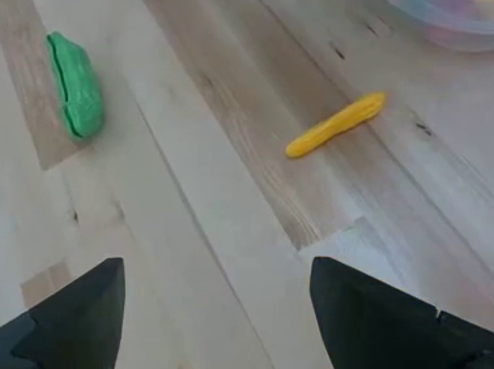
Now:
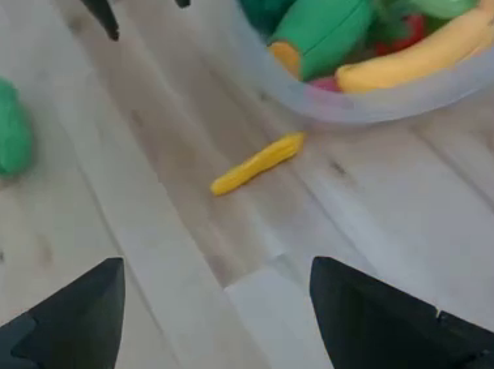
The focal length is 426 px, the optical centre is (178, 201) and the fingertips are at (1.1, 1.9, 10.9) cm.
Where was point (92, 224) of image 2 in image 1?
[163, 187]
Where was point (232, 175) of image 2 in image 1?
[306, 138]
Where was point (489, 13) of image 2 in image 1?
out of view
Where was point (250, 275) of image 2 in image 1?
[325, 239]
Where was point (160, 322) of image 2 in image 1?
[232, 284]
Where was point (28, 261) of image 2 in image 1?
[100, 221]
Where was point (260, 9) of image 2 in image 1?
out of view
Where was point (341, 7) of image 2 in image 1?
out of view
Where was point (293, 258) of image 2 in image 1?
[372, 222]
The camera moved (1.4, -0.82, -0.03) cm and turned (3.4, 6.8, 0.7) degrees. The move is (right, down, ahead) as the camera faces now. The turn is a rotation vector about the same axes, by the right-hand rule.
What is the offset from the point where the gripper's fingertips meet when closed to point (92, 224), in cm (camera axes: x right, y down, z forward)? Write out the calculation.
Match in image 1: (163, 187)
Lens distortion: small
Corrected for the turn = (163, 187) rotated by (-3.4, -6.8, -0.7) degrees = (112, 213)
Shift in x = 112 - 92 = 20 px
Pixels from centre = 112 - 178 = -66 px
Depth = (focal length * move right - pixels from centre * move ahead) / shift = (426 * 1.4 - (-66) * (-0.03)) / 20 = (596.4 - 1.98) / 20 = 594.42 / 20 = 29.7 cm
Right of the camera = (x - centre x) * depth / focal length = (92 - 178) * 29.7 / 426 = -6.0 cm
Down from the camera = (y - centre y) * depth / focal length = (224 - 201) * 29.7 / 426 = 1.6 cm
Offset = (right, down, depth) - fingertips = (-6.0, 1.6, 29.7) - (1.1, 1.9, 10.9) = (-7.1, -0.3, 18.8) cm
Would the fingertips close on that exact spot? no
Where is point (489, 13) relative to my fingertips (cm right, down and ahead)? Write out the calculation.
Match in image 1: out of view, so can't triangulate
Depth by eye ≈ 23.9 cm
Right of the camera ≈ 17.6 cm
Down from the camera ≈ -10.7 cm
Offset = (right, down, depth) - fingertips = (17.6, -10.7, 23.9) - (1.1, 1.9, 10.9) = (16.5, -12.6, 13.0) cm
Would the fingertips close on that exact spot? no
